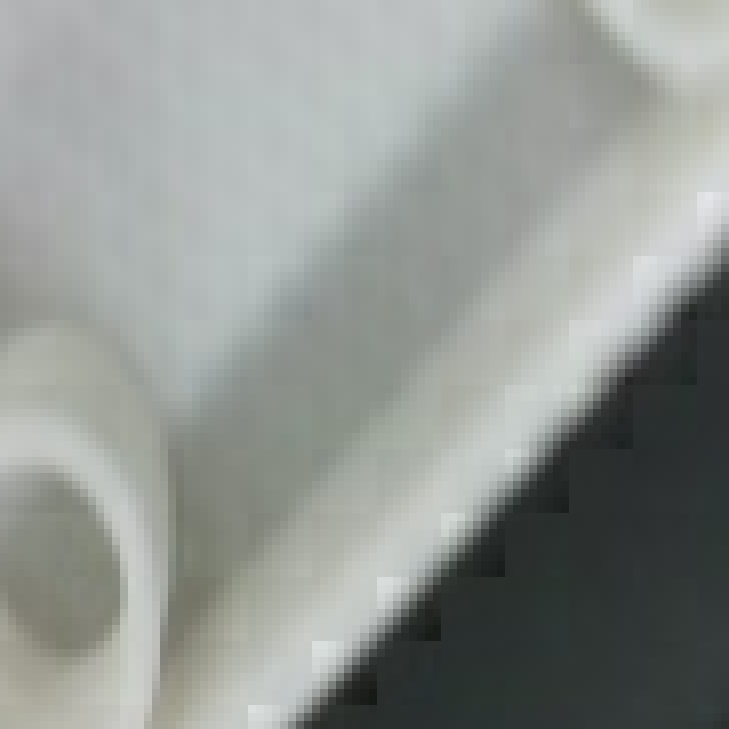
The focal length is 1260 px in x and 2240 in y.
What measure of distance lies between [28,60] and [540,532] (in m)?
0.09

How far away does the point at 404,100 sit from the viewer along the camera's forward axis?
0.612 ft

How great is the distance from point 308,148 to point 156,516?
3.8cm

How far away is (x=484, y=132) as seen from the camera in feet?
0.62

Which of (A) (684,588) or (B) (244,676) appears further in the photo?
(A) (684,588)

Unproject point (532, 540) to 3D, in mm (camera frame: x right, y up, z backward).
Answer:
(27, -16, -201)

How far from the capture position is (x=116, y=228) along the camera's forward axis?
7.34 inches

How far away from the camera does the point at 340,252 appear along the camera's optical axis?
18.9 cm

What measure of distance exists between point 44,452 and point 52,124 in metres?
0.03

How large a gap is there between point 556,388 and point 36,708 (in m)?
0.08

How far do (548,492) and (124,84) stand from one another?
74 millimetres

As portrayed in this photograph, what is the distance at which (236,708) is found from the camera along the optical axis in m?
0.17

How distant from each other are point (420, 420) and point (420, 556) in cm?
1.8

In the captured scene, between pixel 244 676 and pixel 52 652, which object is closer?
pixel 244 676

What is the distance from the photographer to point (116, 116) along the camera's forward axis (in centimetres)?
18.4

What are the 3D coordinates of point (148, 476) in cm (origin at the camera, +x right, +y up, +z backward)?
(-3.1, -0.9, -17.9)

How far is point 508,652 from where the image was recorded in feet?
0.67

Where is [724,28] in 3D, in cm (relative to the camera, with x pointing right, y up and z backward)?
(4.6, 2.4, -16.4)

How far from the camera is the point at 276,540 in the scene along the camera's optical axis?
0.634ft

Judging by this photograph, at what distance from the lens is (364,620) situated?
0.556 feet
